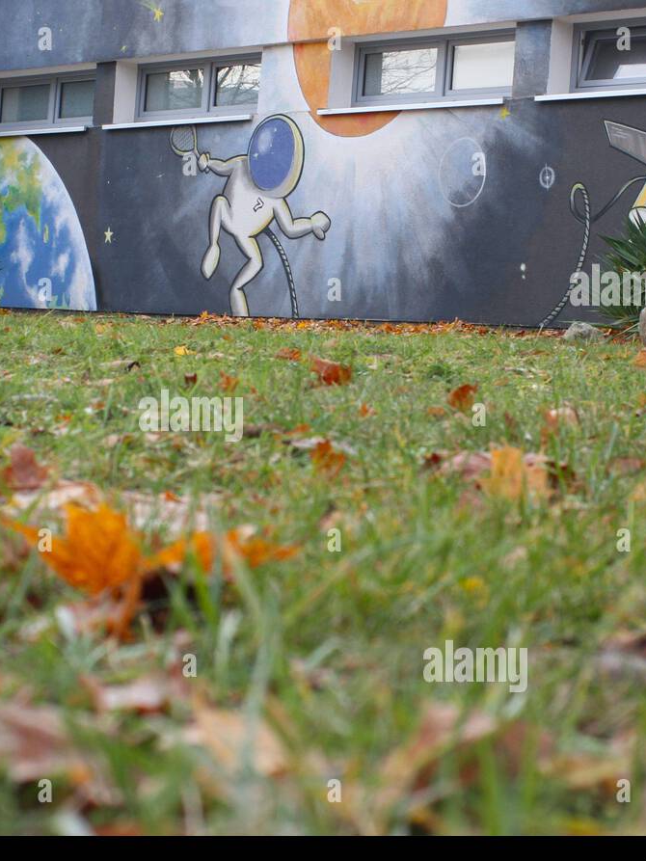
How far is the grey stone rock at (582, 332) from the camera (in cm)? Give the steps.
Edges: (562, 333), (603, 332)
Physical size ~ 29.4 cm
Size in pixels = sqrt((603 - 562)**2 + (333 - 332)**2) = 41 px
Focal length ~ 1260 px
Depth = focal length * physical size / size in pixels = 1260 * 29.4 / 41 = 903.5 cm
